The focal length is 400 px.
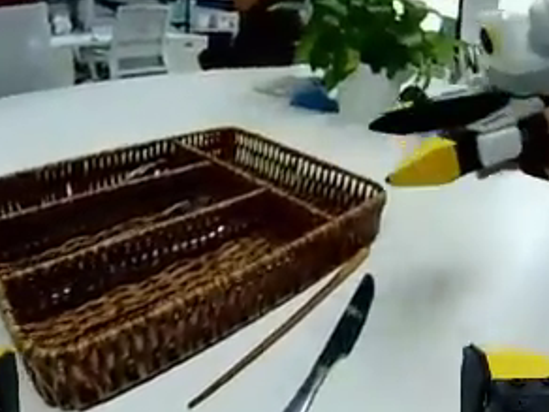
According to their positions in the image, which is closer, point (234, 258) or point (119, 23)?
point (234, 258)

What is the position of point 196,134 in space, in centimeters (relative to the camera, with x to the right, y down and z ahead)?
(-9.8, -9.0, 49.0)

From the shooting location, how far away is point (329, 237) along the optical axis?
31.7cm

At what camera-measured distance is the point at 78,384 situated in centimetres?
17.9

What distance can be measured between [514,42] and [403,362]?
242mm

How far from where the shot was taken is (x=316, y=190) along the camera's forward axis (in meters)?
0.446

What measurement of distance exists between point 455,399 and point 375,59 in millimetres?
634

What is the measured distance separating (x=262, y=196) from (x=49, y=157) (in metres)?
0.343

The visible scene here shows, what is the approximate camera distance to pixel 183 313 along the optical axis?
8.66 inches

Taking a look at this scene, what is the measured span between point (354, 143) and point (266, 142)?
0.253 m

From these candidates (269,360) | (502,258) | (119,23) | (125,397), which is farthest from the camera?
(119,23)

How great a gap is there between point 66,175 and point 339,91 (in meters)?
0.615

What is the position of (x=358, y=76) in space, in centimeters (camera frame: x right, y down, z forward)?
(17.4, -25.9, 76.7)

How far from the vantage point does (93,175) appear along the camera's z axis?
0.394m

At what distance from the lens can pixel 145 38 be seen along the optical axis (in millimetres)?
2453

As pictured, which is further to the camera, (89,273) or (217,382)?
(89,273)

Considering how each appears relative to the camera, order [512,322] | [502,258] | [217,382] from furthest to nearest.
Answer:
[502,258]
[512,322]
[217,382]

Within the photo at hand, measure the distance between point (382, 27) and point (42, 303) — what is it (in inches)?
26.91

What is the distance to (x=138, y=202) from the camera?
1.209 ft

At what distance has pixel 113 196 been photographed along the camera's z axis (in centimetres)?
34.5

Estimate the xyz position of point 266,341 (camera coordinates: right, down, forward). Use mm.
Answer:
(-4, 93, 264)

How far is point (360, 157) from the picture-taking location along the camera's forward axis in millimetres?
625

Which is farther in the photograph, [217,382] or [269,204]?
[269,204]
